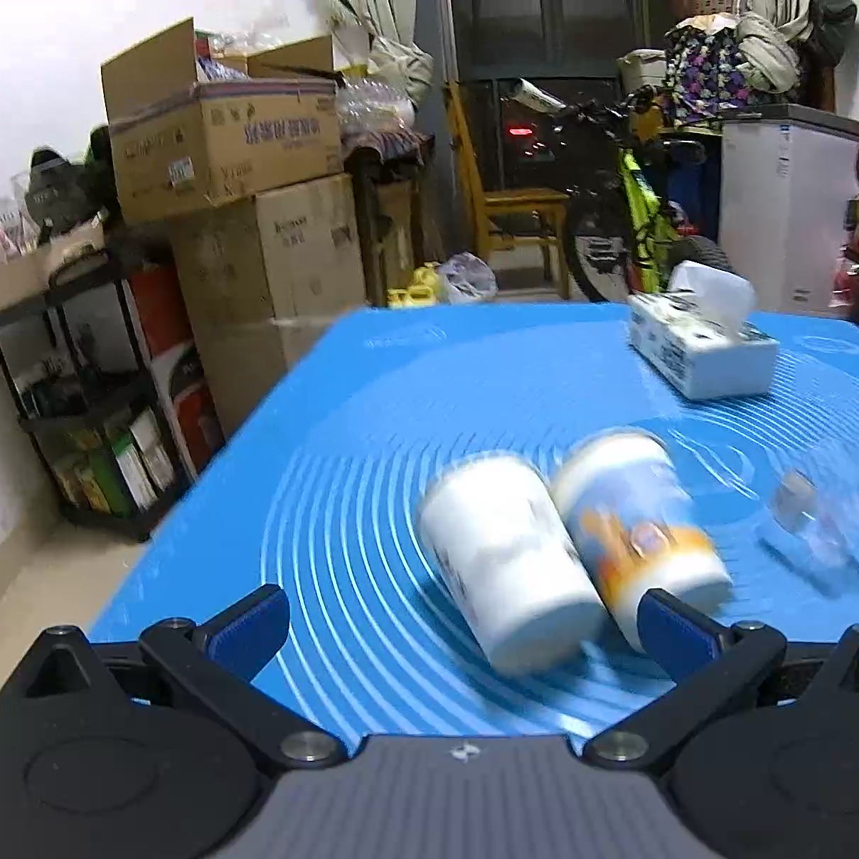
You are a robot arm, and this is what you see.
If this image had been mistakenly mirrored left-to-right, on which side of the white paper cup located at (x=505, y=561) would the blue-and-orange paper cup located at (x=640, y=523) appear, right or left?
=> Left
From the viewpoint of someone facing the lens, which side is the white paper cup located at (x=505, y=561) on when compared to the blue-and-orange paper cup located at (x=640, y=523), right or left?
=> Right
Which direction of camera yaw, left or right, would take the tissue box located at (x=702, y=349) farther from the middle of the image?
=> Left
